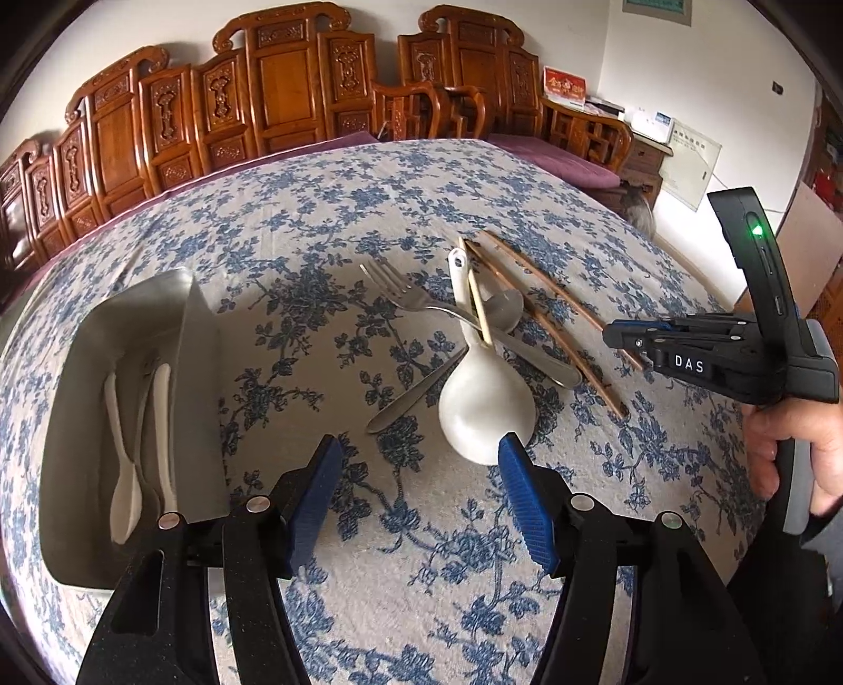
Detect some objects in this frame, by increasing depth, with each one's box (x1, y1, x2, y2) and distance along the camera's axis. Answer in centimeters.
1. white ladle: [438, 248, 536, 465]; 16.4 cm
2. white spoon: [153, 363, 178, 513]; 17.2 cm
3. silver metal spoon: [366, 289, 524, 434]; 22.1 cm
4. silver metal fork: [360, 259, 582, 388]; 24.2 cm
5. brown wooden chopstick: [466, 241, 629, 417]; 27.5 cm
6. wooden cabinet: [618, 134, 673, 209]; 108.1 cm

